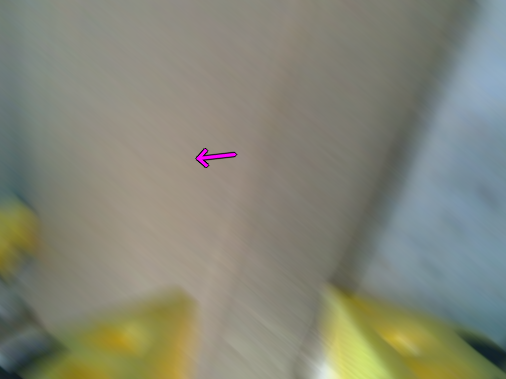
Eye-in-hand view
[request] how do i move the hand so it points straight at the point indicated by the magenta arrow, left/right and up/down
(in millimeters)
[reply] 25 left, 28 up
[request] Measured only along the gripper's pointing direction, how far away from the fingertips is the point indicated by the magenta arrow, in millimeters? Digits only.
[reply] 54
